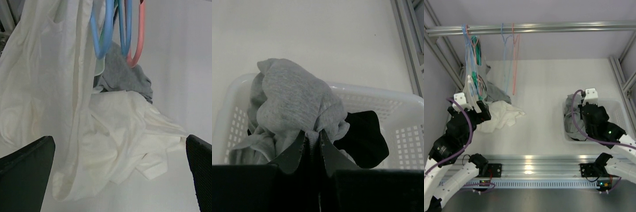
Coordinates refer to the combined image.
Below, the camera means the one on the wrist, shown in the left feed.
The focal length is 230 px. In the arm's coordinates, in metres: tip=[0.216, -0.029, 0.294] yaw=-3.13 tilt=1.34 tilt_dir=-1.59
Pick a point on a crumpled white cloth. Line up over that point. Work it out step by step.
Crumpled white cloth: pixel (131, 134)
Spot straight below the gripper: (95, 191)
Offset right in the image ≈ 0.059 m
Offset up in the image ≈ 0.099 m
Image right, in the arm's axes = (cos(yaw), sin(yaw)) = (cos(-3.13), sin(-3.13)) = (-1.000, -0.012)
Image up, in the arm's axes = (-sin(yaw), cos(yaw)) = (0.012, -1.000)
Move = offset right × image right + offset up × image up = 0.059 × (-1.000, -0.012) + 0.099 × (0.012, -1.000) = (-0.058, -0.100) m
New position = tip + move = (0.216, -0.029) + (-0.058, -0.100) = (0.158, -0.129) m
Distance to move = √((-0.058)² + (-0.100)²) = 0.116 m
Lined up before moving (within 0.02 m)? 0.116 ≥ 0.02, so no
